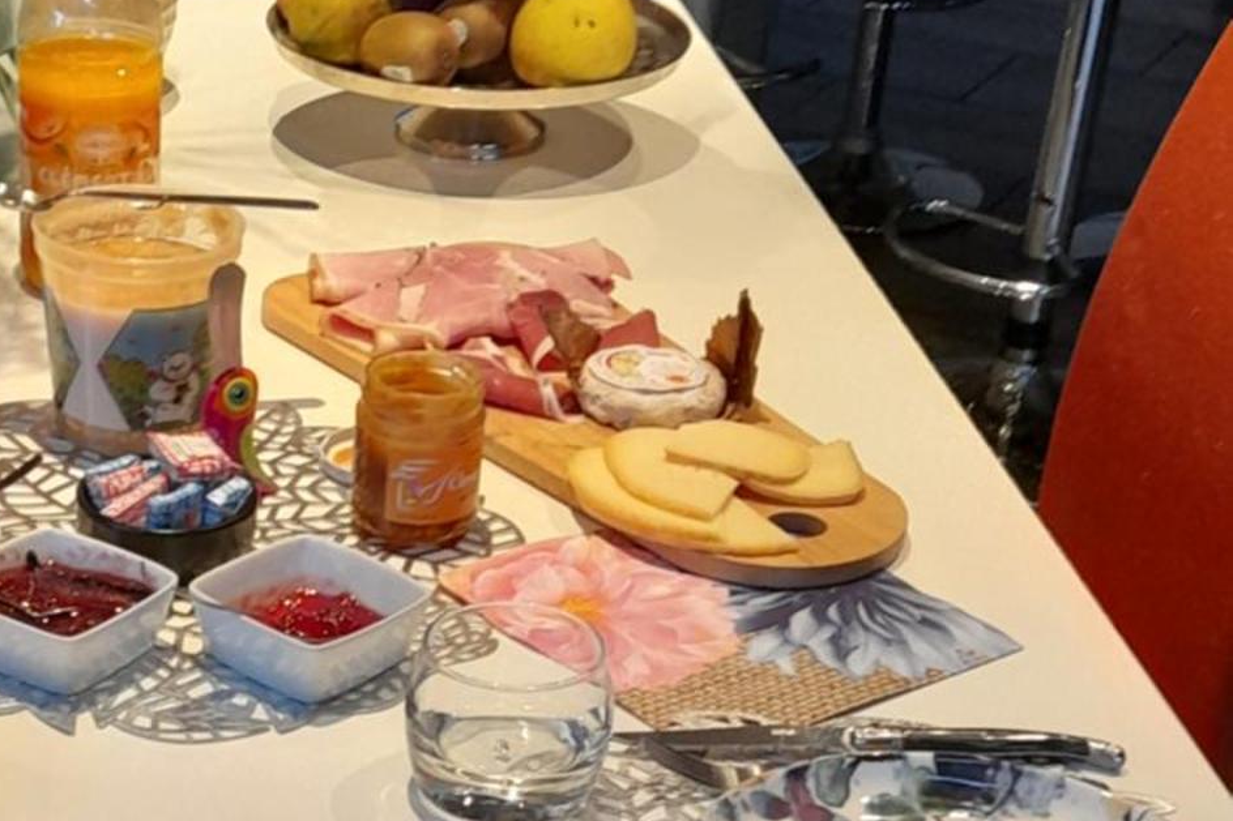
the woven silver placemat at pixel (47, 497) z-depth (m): 1.87
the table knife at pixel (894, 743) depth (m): 1.64
